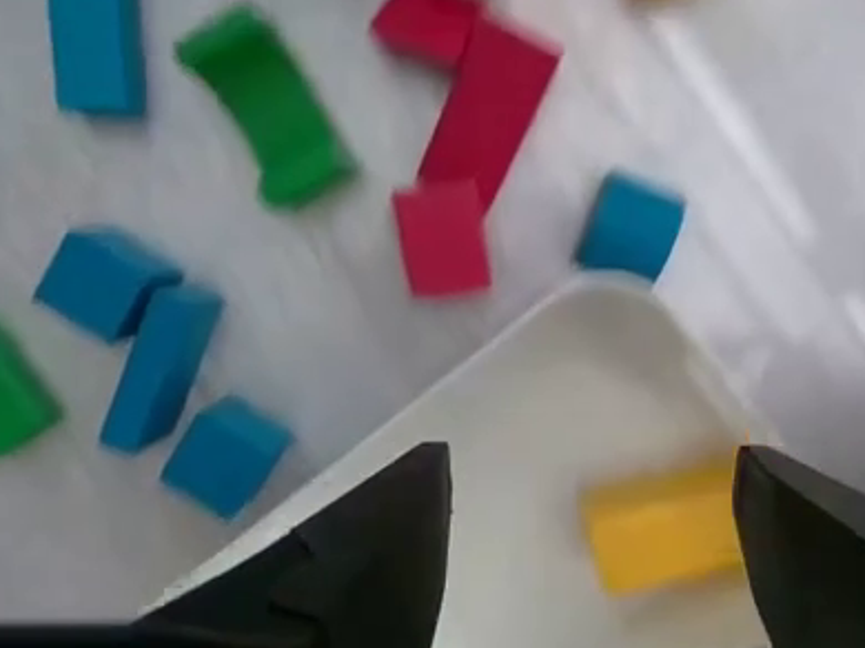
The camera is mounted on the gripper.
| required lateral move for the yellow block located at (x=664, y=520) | Right |
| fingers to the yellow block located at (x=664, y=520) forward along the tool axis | 12 centimeters |
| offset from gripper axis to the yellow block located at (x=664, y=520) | Right: 4 centimeters and down: 9 centimeters |
